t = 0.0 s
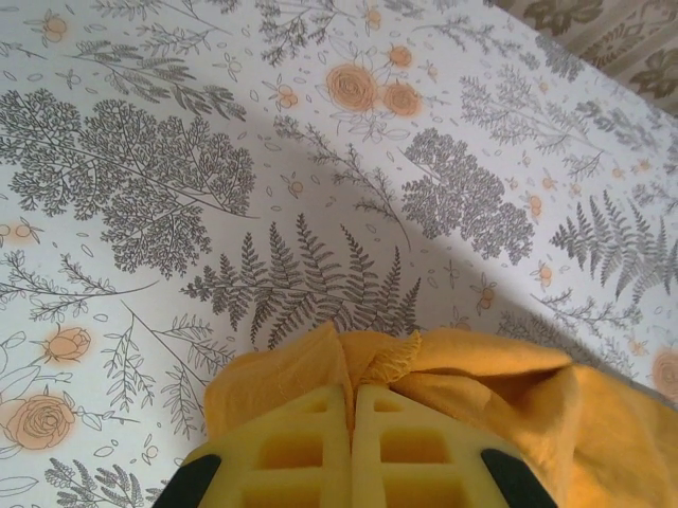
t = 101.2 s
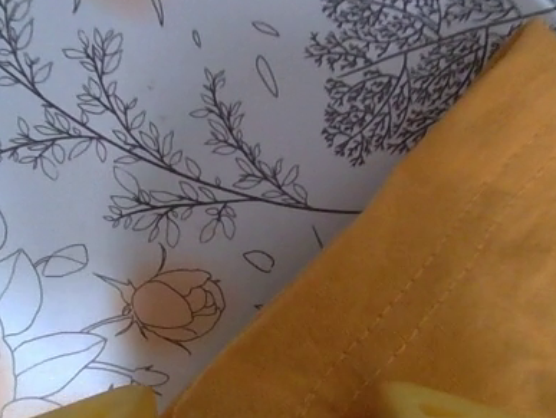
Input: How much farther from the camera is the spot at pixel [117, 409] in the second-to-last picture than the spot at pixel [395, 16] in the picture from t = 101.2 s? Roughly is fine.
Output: 10 cm
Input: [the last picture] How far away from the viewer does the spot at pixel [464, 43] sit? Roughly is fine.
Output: 12 cm
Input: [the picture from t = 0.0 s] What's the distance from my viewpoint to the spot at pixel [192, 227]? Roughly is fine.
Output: 25 cm
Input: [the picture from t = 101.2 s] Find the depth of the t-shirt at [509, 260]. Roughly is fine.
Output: 11 cm
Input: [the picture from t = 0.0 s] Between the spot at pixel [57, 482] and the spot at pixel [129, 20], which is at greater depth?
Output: The spot at pixel [129, 20]
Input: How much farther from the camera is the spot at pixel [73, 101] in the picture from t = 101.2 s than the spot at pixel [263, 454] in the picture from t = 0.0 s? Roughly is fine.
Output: 4 cm
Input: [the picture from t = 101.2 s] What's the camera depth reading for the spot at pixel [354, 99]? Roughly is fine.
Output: 12 cm
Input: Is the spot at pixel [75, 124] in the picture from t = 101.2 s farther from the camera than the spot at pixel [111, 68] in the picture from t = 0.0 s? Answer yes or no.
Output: No
